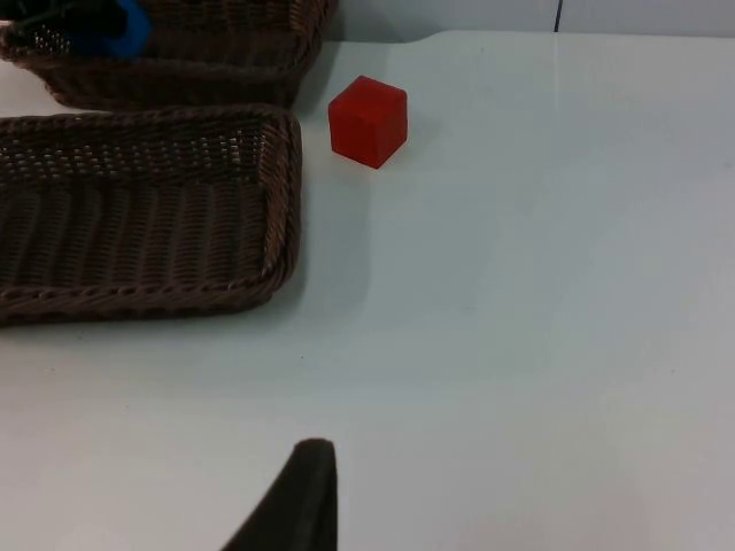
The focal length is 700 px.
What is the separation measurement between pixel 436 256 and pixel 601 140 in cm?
19.6

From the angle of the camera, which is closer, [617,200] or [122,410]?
[122,410]

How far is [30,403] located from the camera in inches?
18.04

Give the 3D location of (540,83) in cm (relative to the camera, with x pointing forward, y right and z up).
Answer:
(66.2, 16.4, 20.0)

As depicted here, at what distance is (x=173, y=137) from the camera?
55.3 centimetres

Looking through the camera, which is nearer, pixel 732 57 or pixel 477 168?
pixel 477 168

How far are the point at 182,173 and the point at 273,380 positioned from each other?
209mm

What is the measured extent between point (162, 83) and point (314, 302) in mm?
251

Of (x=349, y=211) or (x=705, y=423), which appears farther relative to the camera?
(x=349, y=211)

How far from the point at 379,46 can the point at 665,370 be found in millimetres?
440

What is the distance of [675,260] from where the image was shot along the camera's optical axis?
20.11 inches

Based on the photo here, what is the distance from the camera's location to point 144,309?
0.475 meters

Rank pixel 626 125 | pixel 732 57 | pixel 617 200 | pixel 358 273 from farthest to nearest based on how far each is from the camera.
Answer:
1. pixel 732 57
2. pixel 626 125
3. pixel 617 200
4. pixel 358 273

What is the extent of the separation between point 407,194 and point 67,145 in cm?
27.2

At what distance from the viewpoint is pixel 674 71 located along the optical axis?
66.2 cm

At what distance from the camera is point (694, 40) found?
2.280 ft

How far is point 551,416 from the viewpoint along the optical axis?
433 millimetres

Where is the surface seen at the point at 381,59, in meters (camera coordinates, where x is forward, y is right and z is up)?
(0.702, 0.016, 0.237)

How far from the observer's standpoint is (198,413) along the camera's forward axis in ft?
1.466

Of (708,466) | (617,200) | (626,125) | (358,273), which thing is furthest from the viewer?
(626,125)

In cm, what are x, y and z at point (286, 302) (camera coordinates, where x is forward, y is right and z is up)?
(50.3, -5.7, -0.5)

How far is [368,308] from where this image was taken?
49.6 centimetres

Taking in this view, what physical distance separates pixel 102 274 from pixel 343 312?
0.178 m
